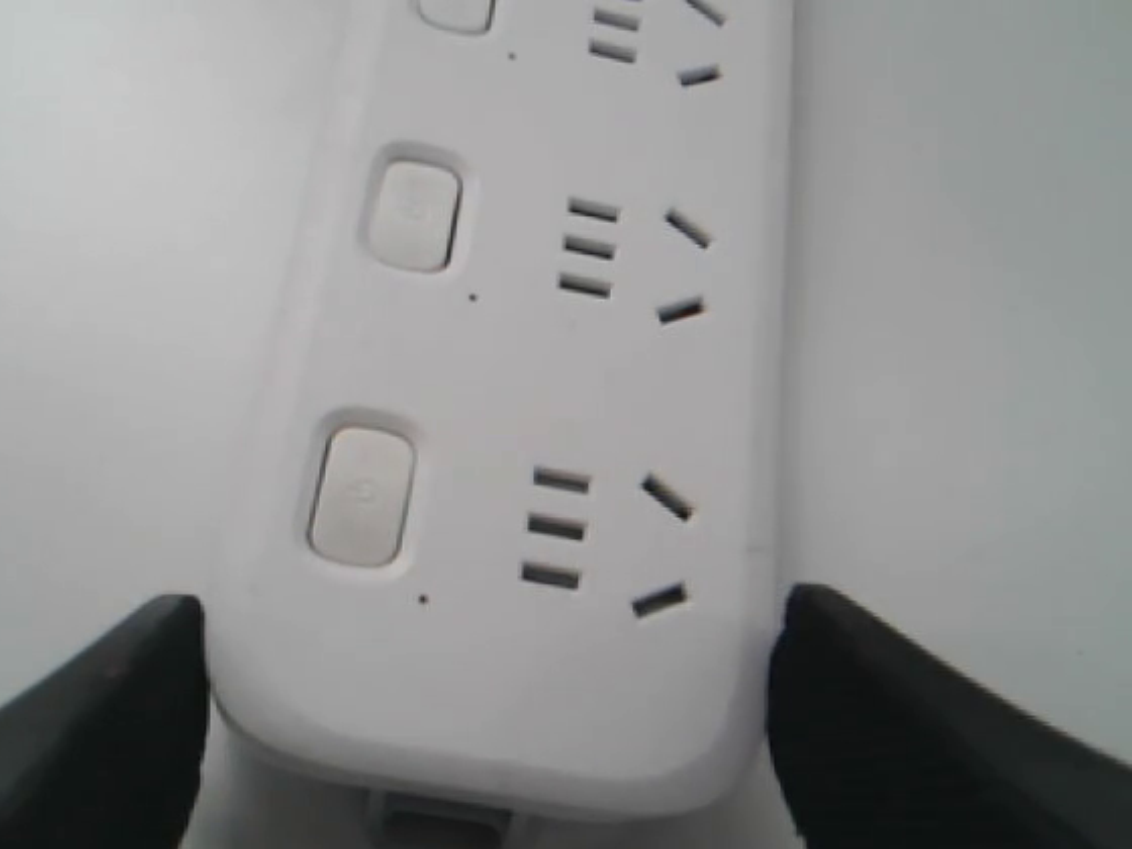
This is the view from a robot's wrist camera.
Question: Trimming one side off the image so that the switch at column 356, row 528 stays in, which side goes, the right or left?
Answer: Right

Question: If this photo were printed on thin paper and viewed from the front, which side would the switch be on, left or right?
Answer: Left

